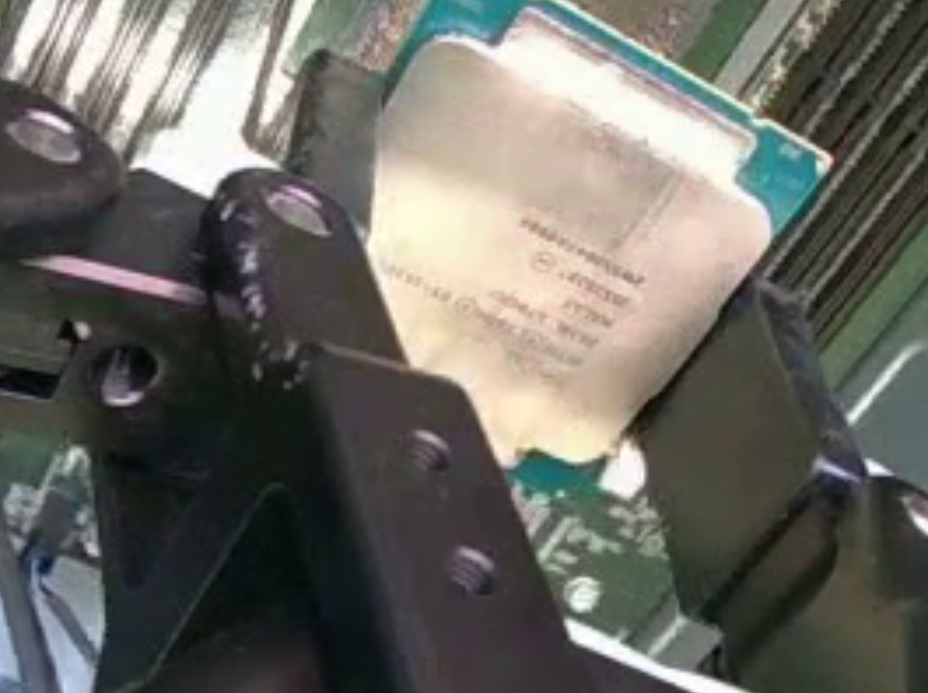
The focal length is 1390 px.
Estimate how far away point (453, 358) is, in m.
0.151
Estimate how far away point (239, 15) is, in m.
0.232
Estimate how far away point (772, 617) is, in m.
0.120
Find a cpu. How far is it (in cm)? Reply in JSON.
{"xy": [565, 257], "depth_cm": 14.5}
